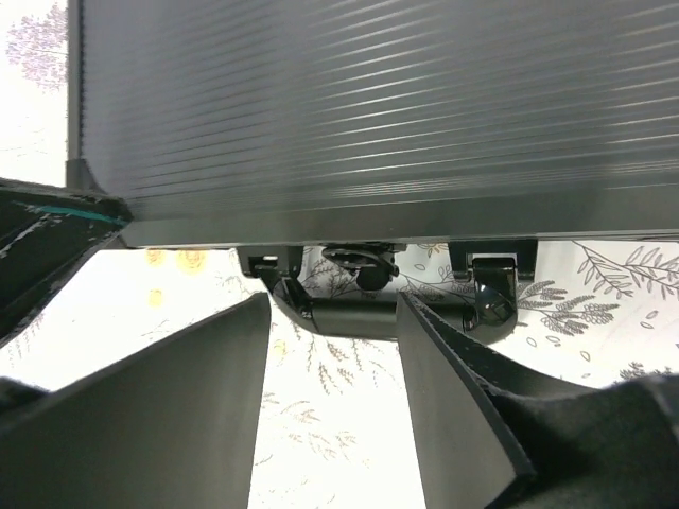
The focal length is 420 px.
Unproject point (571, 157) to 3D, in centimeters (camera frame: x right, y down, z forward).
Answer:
(6.9, -2.9, 12.2)

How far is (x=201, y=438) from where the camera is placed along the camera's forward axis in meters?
0.077

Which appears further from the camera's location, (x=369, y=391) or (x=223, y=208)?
(x=369, y=391)

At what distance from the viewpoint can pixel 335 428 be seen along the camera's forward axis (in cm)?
26.6

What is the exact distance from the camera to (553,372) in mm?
210

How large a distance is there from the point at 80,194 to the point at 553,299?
0.223 m

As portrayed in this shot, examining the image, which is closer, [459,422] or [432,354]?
[459,422]

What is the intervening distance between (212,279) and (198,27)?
0.585 feet

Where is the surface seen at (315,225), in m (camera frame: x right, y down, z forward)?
(-0.009, -0.012, 0.164)

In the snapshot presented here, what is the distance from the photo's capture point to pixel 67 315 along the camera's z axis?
397 mm

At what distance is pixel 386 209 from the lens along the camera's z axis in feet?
0.488

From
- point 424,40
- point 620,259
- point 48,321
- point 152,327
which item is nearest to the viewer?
point 424,40

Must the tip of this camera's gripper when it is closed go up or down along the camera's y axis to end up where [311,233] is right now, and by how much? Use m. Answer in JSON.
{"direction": "up", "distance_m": 0.026}

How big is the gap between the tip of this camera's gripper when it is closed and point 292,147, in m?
0.064

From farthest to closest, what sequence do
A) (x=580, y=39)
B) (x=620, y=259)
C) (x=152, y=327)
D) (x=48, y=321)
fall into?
1. (x=48, y=321)
2. (x=152, y=327)
3. (x=620, y=259)
4. (x=580, y=39)

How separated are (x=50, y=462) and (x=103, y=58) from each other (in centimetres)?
23.8

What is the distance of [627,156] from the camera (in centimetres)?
11.6

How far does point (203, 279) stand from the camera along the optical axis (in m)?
0.318

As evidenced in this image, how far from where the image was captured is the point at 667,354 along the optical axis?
189mm

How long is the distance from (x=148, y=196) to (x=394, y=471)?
0.683ft

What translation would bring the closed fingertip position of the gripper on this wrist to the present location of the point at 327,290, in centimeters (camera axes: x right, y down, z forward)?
(-0.5, 0.4, 12.0)

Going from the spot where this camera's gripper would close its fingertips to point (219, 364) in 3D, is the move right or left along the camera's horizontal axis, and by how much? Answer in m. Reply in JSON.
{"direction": "left", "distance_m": 0.023}

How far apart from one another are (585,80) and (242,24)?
0.442 feet

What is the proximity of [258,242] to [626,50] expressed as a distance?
0.142 meters

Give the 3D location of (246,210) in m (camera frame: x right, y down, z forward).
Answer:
(-0.038, -0.019, 0.176)

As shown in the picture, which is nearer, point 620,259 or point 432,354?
point 432,354

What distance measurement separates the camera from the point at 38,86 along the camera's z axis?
0.420 metres
